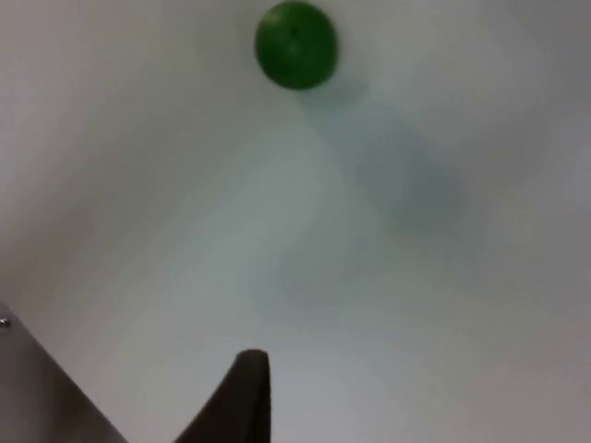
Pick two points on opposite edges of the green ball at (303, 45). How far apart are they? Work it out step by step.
True span ≈ 4.2 cm
Edge pixels: (255, 45), (337, 45)
Apparent span = 337 − 255 = 82 px
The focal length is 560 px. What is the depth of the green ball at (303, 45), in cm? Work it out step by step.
Depth = focal length × true span / apparent span = 560 × 4.2 / 82 = 28.7 cm
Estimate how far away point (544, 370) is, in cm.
27.6
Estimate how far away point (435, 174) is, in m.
0.291
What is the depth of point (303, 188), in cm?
29.5
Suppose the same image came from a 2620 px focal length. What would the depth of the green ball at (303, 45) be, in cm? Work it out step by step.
Depth = focal length × true span / apparent span = 2620 × 4.2 / 82 = 134.2 cm
